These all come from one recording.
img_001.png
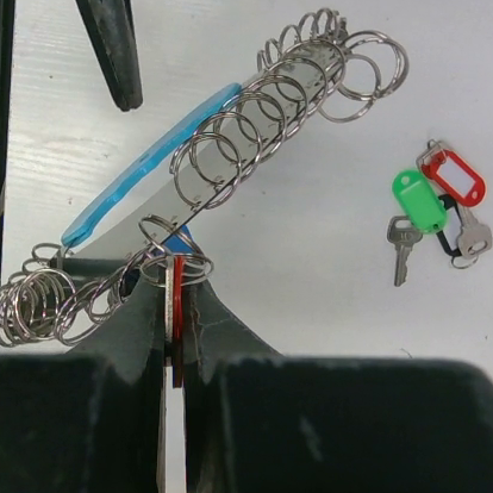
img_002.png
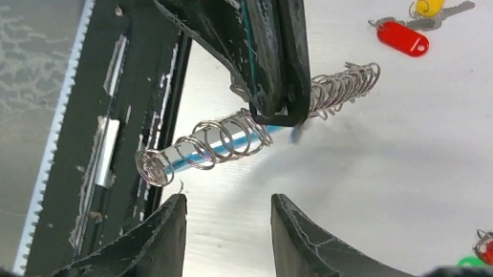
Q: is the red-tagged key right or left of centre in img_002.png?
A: right
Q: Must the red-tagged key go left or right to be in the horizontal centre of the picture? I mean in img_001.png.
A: left
